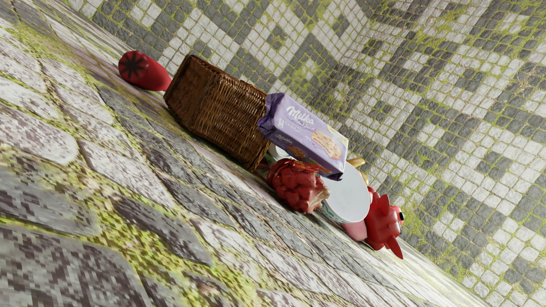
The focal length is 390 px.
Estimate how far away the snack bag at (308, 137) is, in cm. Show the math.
Edges: (265, 105), (345, 164)
Physical size across the view ≈ 19.6 cm
Size in pixels = √((345 − 265)² + (164 − 105)²) = 99 px
Depth = focal length × physical size ÷ size in pixels = 390 × 19.6 ÷ 99 = 77.2 cm
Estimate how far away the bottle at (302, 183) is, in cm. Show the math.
Edges: (273, 164), (321, 206)
Physical size across the view ≈ 12.1 cm
Size in pixels = √((321 − 273)² + (206 − 164)²) = 64 px
Depth = focal length × physical size ÷ size in pixels = 390 × 12.1 ÷ 64 = 73.7 cm
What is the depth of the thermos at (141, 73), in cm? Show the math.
Edges: (119, 59), (169, 84)
Physical size across the view ≈ 14.0 cm
Size in pixels = √((169 − 119)² + (84 − 59)²) = 56 px
Depth = focal length × physical size ÷ size in pixels = 390 × 14.0 ÷ 56 = 97.5 cm
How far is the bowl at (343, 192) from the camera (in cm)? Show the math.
Edges: (346, 161), (345, 223)
Physical size across the view ≈ 13.4 cm
Size in pixels = √((346 − 345)² + (223 − 161)²) = 62 px
Depth = focal length × physical size ÷ size in pixels = 390 × 13.4 ÷ 62 = 84.3 cm
